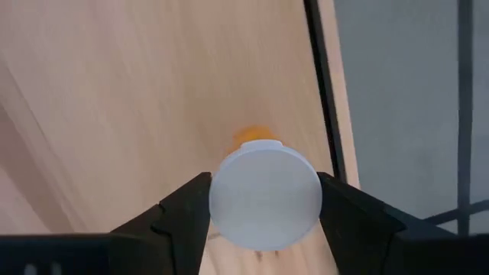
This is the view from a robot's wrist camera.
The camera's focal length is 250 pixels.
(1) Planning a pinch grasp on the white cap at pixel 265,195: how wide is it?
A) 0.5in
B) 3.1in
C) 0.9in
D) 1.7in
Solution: D
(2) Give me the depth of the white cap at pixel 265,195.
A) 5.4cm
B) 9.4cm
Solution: B
